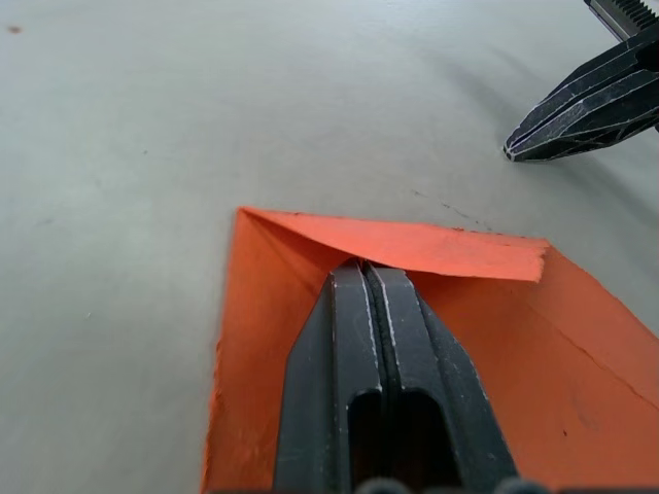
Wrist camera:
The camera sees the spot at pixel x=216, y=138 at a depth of 12.0 centimeters.
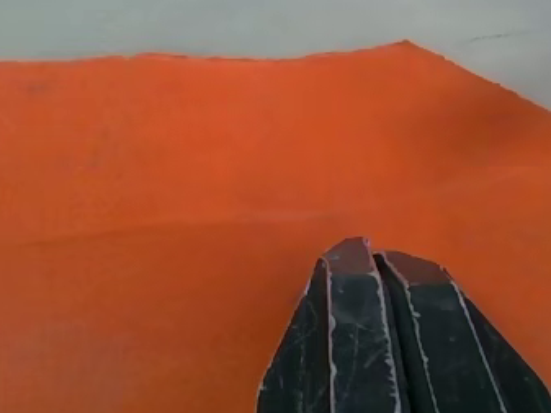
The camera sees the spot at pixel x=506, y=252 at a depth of 10.9 centimeters.
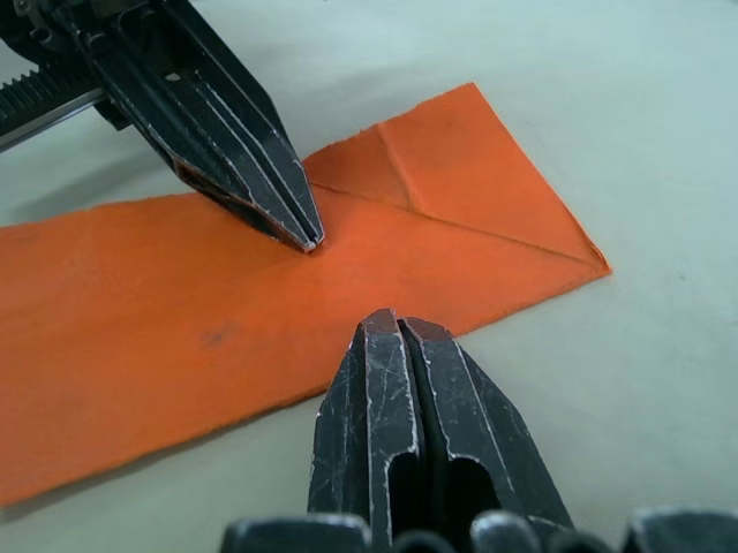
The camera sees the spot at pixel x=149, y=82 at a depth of 11.5 centimeters.
